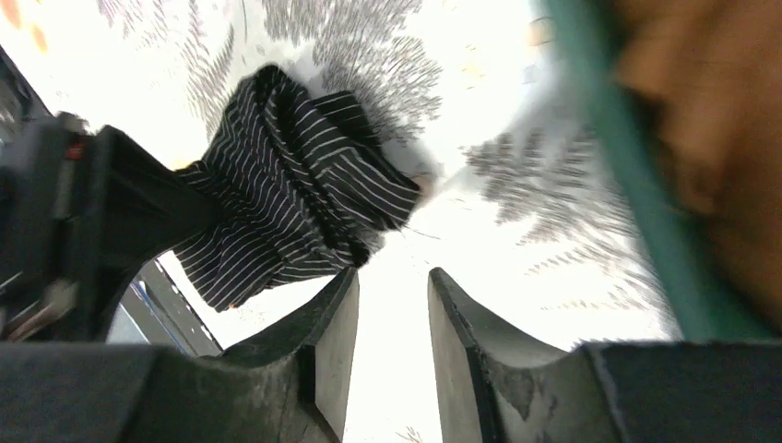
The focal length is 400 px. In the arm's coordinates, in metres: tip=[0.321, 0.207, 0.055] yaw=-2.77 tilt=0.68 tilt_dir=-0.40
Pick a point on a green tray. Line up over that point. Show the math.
Green tray: pixel (712, 314)
Spot straight below the gripper: (447, 225)
Gap right in the image ≈ 0.105 m
Gap up in the image ≈ -0.008 m
Image right, in the arm's axes = (cos(yaw), sin(yaw)) = (cos(-2.77), sin(-2.77)) = (-0.932, -0.363)
Image up, in the arm's axes = (-sin(yaw), cos(yaw)) = (0.363, -0.932)
Move = gap right × image right + gap up × image up = 0.105 × (-0.932, -0.363) + (-0.008) × (0.363, -0.932) = (-0.101, -0.031) m
New position = tip + move = (0.321, 0.207) + (-0.101, -0.031) = (0.220, 0.176) m
Distance to move = √((-0.101)² + (-0.031)²) = 0.106 m
Already lined up (within 0.02 m)? 0.106 ≥ 0.02, so no
